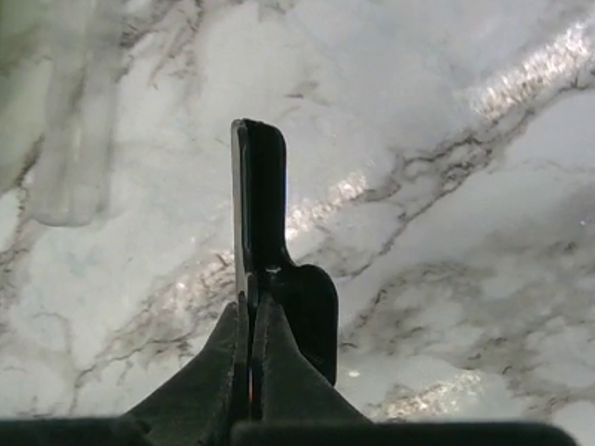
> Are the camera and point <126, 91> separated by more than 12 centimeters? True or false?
True
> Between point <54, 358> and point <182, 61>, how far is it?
16.9 centimeters
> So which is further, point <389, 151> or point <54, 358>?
Point <54, 358>
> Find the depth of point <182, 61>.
26.0 centimeters
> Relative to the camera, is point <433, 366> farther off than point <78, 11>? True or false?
False
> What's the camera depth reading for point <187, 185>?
26.5 centimeters
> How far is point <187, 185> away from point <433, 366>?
13.2 centimeters
